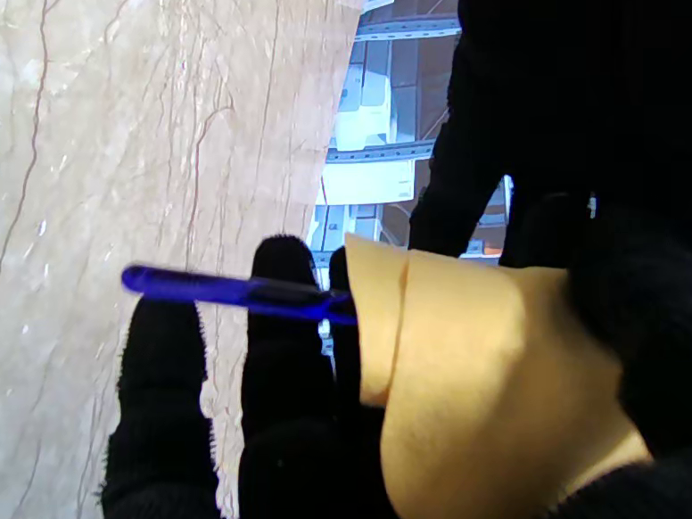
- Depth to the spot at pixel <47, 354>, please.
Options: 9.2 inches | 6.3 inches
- 9.2 inches
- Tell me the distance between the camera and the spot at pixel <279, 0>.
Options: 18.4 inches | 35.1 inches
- 18.4 inches
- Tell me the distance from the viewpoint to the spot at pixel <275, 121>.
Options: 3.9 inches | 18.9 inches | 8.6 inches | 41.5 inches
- 18.9 inches
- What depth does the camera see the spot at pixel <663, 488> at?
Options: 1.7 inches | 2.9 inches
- 1.7 inches
